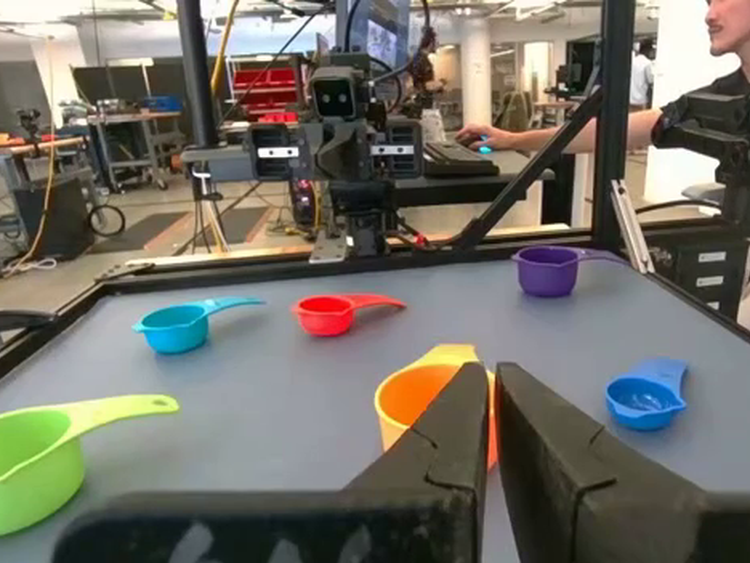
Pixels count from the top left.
**When the handle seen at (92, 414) is dragged toward the photo's centre, which side of it leads, left or right?**
Right

**If the image centre were the origin and the x-axis pointed right, would the handle's x value be positive or negative?**
Negative

